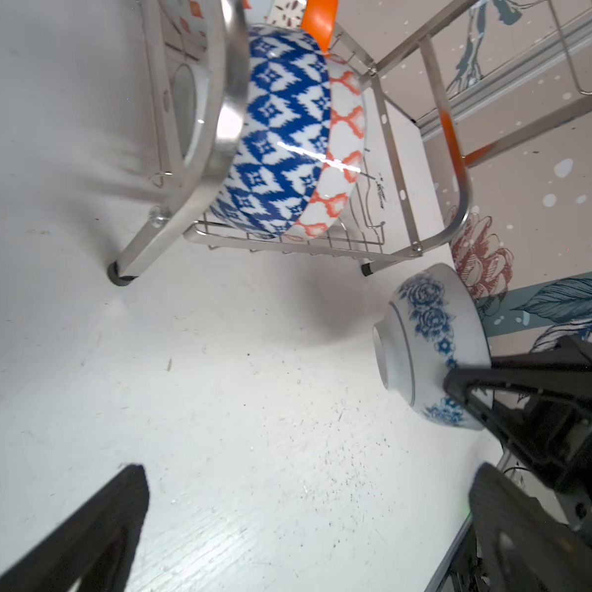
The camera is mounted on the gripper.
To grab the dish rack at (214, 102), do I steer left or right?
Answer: Left
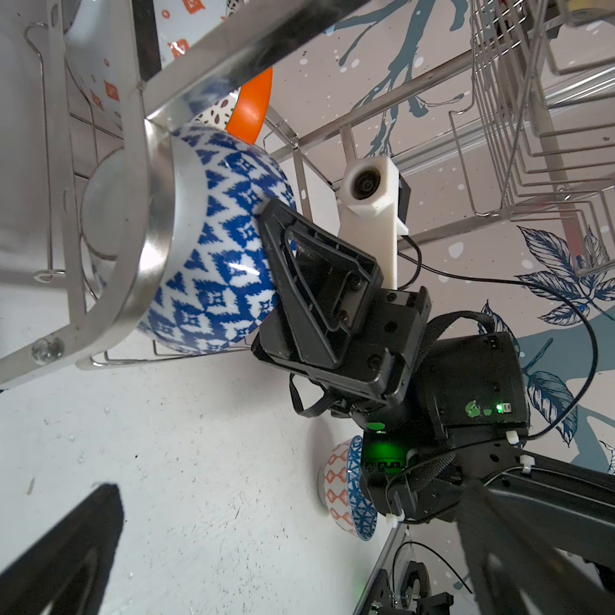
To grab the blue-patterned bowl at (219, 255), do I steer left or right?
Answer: Left
